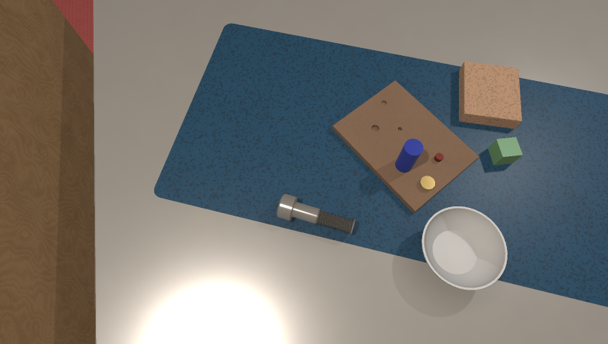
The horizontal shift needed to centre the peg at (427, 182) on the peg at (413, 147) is 4 cm.
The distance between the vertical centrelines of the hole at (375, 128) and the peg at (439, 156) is 9 cm.
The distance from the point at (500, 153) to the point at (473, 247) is 13 cm.
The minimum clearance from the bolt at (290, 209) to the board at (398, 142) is 7 cm.
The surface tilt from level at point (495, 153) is 90 degrees.
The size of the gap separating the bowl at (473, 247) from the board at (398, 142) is 3 cm.
